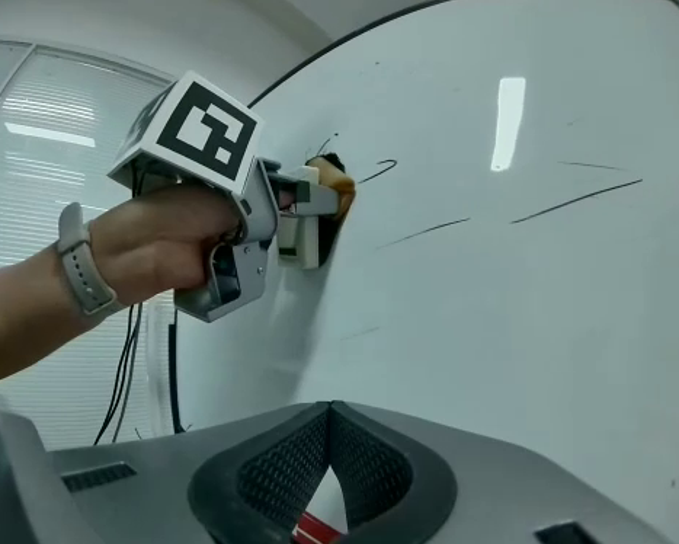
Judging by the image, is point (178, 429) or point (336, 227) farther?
point (178, 429)

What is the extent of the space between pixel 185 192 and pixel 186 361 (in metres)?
0.54

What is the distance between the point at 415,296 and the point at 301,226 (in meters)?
0.14

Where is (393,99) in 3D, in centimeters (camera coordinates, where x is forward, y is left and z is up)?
(23.5, -6.6, 21.5)

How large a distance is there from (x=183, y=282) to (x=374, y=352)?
0.18 m

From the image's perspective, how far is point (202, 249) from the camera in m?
0.15

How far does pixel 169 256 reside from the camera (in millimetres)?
130

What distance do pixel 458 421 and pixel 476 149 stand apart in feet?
0.80

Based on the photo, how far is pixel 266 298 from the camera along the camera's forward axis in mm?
307

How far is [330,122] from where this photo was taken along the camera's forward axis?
290 millimetres

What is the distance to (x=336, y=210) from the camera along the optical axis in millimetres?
242

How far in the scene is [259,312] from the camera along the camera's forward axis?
1.024 feet

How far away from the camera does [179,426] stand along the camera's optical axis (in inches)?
19.66

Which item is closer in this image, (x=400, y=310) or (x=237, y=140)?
(x=237, y=140)

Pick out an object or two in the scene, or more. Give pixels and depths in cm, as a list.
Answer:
- eraser (333,182): 23.6 cm

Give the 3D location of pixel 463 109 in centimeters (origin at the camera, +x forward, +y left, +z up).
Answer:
(18.4, -12.6, 17.0)

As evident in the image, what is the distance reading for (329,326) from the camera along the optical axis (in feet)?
0.78

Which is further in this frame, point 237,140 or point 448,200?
point 448,200
